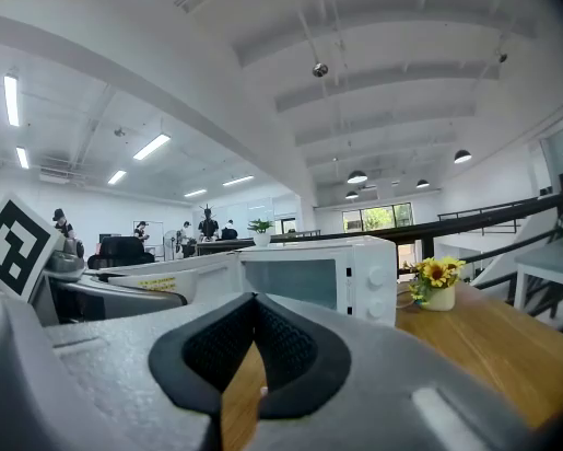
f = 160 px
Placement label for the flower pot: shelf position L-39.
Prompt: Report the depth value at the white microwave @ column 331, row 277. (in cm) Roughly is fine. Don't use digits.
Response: Sixty-three centimetres

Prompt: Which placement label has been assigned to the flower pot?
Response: Shelf position L-39.

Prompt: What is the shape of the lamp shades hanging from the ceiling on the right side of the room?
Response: The hanging lamp shades are dome-shaped.

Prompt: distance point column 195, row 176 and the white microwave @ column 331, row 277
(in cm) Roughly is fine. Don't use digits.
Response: Five hundred seventy-five centimetres

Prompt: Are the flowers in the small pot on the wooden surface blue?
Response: No, they are yellow.

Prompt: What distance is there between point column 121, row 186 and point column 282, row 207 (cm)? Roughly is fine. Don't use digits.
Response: Five hundred forty-two centimetres

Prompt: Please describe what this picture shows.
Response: A wide-angle view past a gripper shows a white microwave and a pot of yellow flowers on a wooden surface, in a bright white room with several figures in the background.

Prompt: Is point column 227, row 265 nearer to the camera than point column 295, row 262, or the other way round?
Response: Point column 227, row 265

